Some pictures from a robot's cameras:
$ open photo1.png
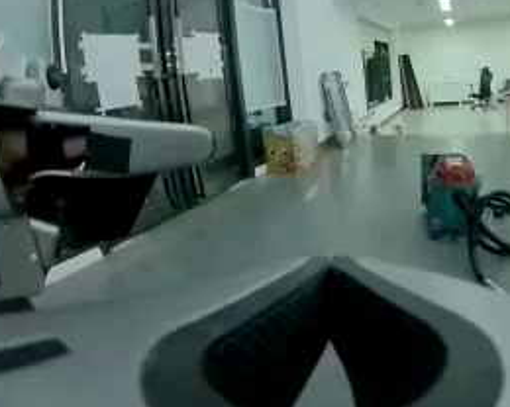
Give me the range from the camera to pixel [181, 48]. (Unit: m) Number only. 2.35
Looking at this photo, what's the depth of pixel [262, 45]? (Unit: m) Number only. 3.24
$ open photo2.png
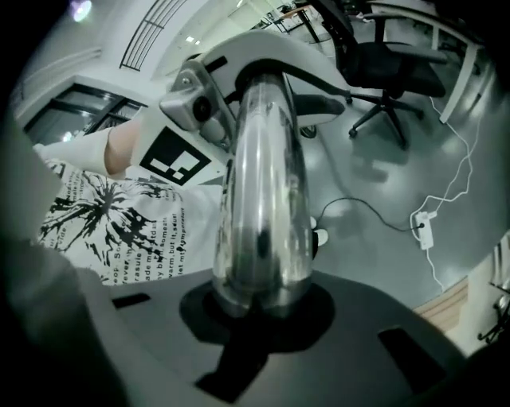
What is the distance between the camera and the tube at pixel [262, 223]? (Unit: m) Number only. 0.12
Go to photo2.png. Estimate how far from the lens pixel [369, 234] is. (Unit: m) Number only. 0.62
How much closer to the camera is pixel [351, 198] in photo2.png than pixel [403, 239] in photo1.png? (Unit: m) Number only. 0.99
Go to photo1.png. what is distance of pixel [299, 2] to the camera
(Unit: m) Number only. 3.13
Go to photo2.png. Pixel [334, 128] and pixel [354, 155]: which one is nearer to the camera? pixel [354, 155]
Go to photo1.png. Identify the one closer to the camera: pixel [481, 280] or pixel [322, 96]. pixel [481, 280]
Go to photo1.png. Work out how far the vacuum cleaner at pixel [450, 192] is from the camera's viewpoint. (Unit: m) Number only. 1.48
